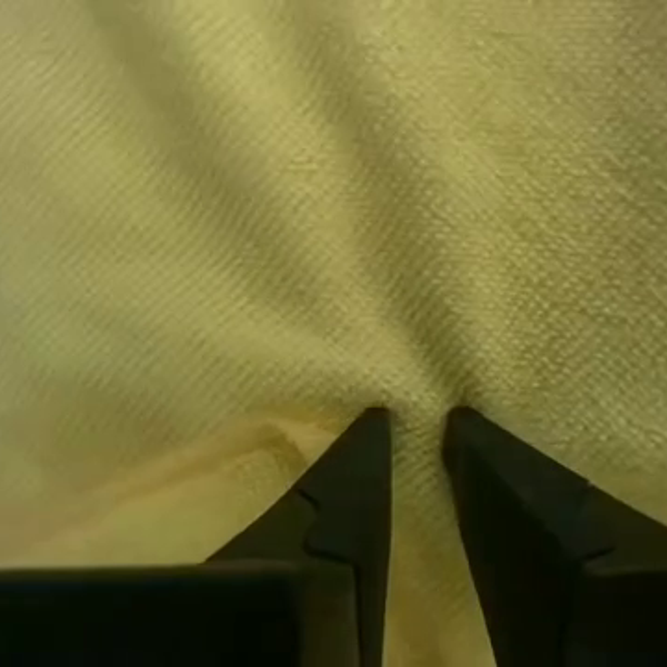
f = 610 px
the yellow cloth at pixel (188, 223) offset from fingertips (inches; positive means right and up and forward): -1.8, 1.4, 0.7
